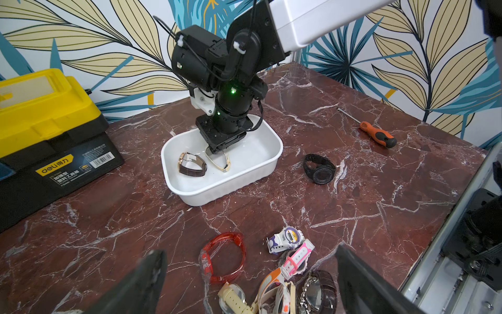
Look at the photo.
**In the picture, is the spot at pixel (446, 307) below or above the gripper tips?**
Below

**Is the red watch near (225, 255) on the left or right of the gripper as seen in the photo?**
Left

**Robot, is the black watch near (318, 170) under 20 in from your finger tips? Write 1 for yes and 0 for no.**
1

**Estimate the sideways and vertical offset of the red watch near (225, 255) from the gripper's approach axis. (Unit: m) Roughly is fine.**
0.04 m left; 0.19 m down

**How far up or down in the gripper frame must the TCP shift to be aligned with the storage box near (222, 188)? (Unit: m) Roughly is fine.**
0.12 m down

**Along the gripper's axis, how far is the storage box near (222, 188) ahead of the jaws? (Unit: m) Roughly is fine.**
0.22 m

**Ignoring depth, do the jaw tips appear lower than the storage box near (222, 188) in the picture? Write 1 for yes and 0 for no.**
1

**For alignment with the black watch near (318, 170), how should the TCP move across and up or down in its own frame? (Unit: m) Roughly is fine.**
0.14 m right; 0.10 m down

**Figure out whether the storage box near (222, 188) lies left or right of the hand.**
Left

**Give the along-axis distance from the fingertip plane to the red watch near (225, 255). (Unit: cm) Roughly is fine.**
13 cm

